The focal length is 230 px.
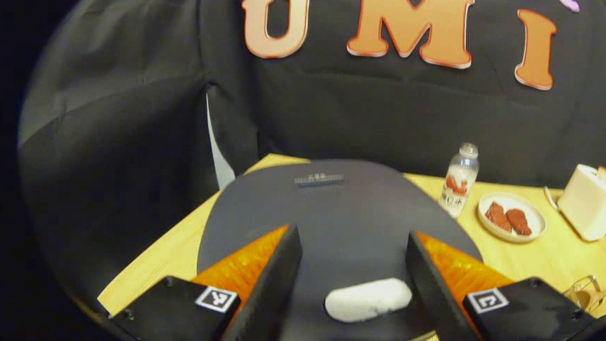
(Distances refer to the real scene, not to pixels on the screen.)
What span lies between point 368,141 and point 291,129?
270mm

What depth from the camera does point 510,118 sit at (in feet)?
1.35

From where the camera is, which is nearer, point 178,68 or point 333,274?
point 333,274

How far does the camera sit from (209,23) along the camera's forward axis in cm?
68.9

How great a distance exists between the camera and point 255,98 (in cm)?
81.8

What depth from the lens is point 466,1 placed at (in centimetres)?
31.0

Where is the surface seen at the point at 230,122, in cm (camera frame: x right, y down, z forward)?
(-32.4, -22.5, 92.1)

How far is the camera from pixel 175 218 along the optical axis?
0.84 metres

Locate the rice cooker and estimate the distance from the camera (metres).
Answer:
[336, 229], 0.167 metres

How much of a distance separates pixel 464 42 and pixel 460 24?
64 millimetres

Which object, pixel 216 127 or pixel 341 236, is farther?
pixel 216 127

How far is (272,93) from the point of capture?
0.74 m

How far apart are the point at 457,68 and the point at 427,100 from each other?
0.465 feet

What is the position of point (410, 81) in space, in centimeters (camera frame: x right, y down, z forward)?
(28.3, -27.3, 50.6)

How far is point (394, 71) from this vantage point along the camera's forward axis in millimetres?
513

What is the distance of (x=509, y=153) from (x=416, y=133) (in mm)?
314

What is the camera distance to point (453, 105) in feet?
1.59

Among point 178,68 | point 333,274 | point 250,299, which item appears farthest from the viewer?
point 178,68
